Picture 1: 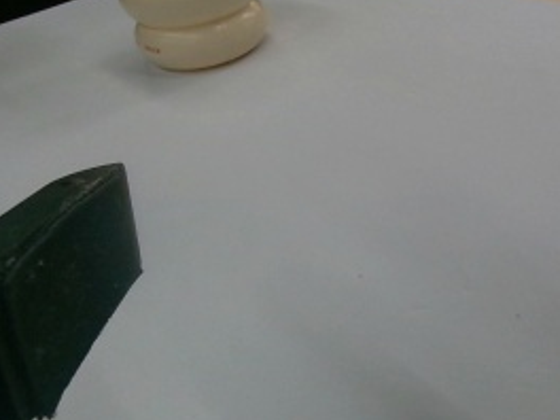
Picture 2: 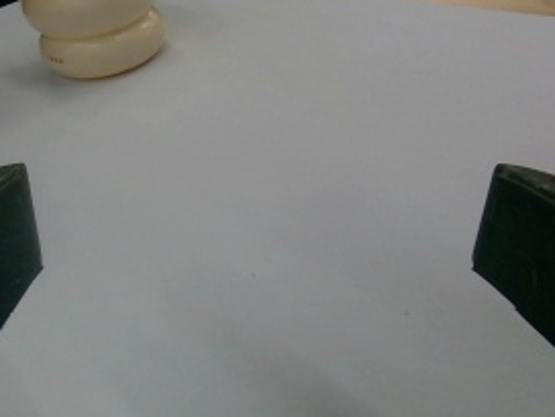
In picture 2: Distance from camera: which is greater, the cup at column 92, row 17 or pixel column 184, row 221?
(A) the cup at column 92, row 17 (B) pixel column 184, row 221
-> (A) the cup at column 92, row 17
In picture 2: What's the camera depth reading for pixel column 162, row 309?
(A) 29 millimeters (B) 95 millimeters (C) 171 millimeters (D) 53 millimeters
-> (C) 171 millimeters
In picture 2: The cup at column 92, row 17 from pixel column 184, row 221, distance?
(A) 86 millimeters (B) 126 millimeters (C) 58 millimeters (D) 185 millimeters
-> (D) 185 millimeters
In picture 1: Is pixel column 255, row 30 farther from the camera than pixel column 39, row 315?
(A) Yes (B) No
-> (A) Yes
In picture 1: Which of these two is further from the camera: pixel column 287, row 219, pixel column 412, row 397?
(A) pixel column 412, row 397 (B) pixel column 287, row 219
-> (B) pixel column 287, row 219
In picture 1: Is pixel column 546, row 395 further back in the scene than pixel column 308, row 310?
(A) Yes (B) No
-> (B) No
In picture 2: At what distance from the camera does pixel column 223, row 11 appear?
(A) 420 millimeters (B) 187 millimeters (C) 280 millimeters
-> (A) 420 millimeters
